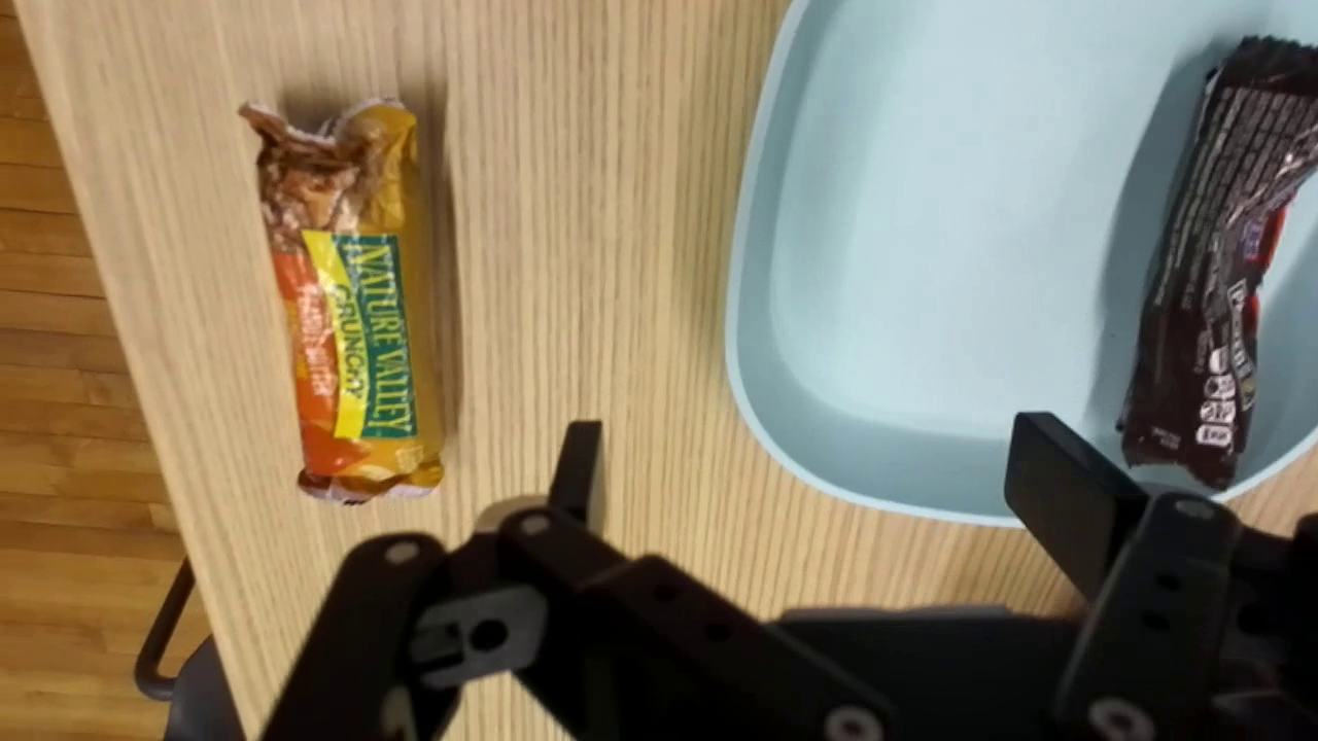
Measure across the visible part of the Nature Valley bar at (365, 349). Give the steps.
True size ~ 11.4 cm
Edges: (328, 120), (388, 491)
Size in pixels = sqrt((388 - 328)**2 + (491 - 120)**2) = 376 px
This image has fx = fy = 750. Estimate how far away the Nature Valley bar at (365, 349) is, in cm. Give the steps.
Depth = focal length * true size / size in pixels = 750 * 11.4 / 376 = 22.7 cm
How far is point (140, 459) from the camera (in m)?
1.140
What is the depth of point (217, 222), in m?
0.226
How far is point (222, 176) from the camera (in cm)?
21.9
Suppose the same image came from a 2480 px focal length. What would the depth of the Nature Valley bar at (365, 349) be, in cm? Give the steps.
Depth = focal length * true size / size in pixels = 2480 * 11.4 / 376 = 75.2 cm
